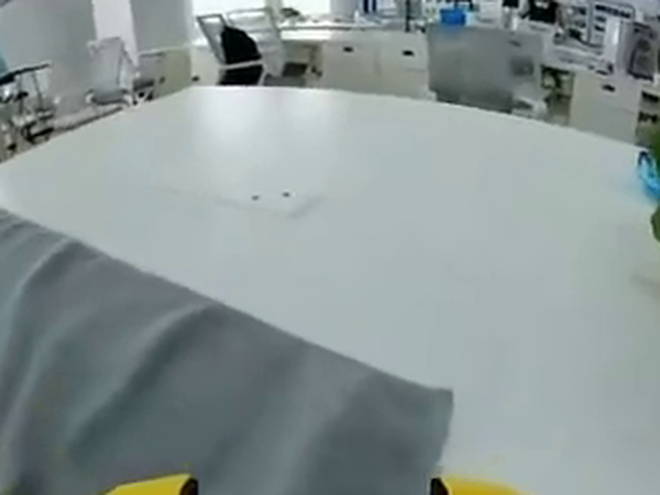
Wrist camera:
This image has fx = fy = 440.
How far is the spot at pixel [483, 219] from me, looking through this camera (cm)?
43

Tell me the distance from the camera to the spot at pixel [355, 434]. I need it in cm.
22

What's the depth of the spot at pixel [516, 147] in this frame (cm)?
64

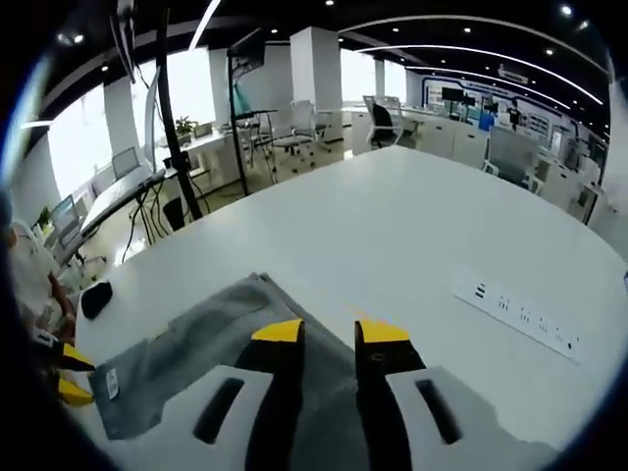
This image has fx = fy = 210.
How far is the spot at pixel [232, 315] from me, looking through this camera (cm)?
21

Tell me the distance from the camera to the spot at pixel [438, 303]. I need it in cm.
21

What's the depth of the spot at pixel [307, 283] in this frame (cm)?
25

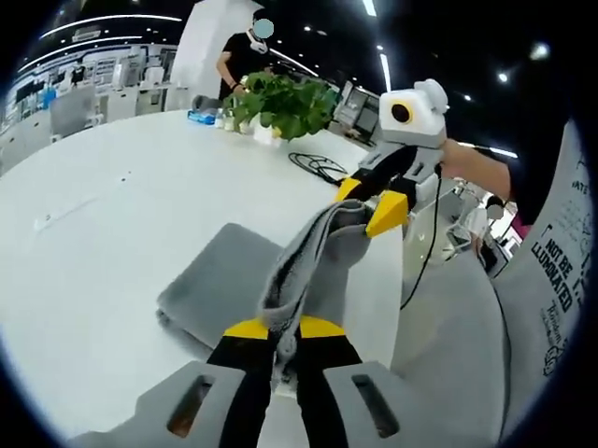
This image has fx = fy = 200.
How far is the spot at pixel [249, 256] from me, looking through this camera (cm)?
28

Tell me the distance from the camera to the spot at pixel [419, 256]. I need it in cm.
217

What's the depth of the spot at pixel [410, 259] in this frame (cm)?
204

